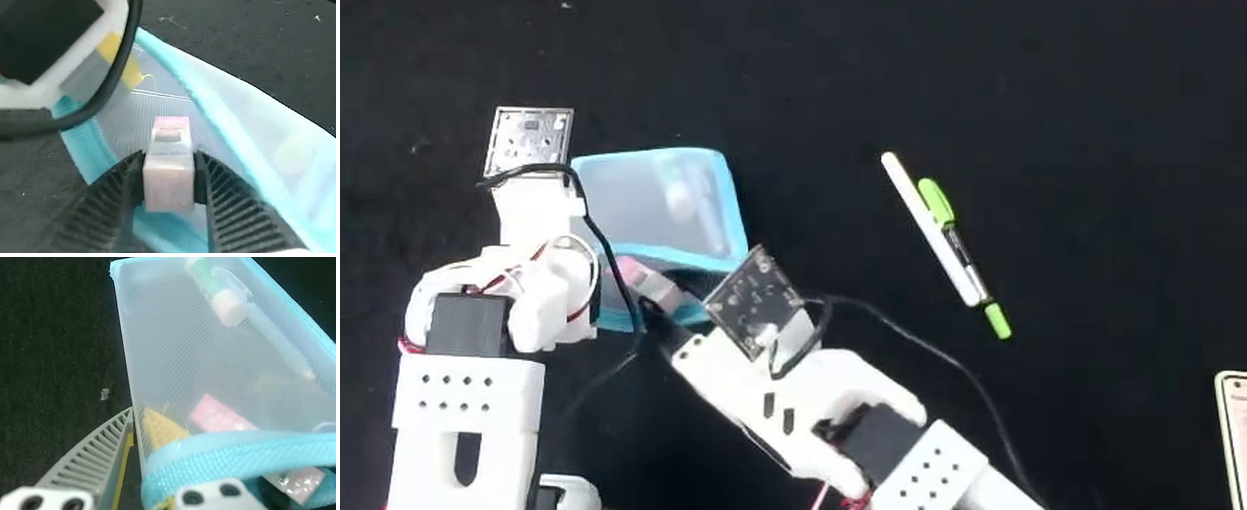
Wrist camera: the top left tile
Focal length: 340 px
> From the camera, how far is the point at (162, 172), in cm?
about 12.2 centimetres
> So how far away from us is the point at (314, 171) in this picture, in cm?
about 24.2 centimetres
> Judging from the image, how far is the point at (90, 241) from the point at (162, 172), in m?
about 0.041 metres
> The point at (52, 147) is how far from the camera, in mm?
about 271 millimetres
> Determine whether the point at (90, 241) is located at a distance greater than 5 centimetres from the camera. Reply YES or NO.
YES
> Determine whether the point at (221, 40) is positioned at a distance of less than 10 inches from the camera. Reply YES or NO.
NO
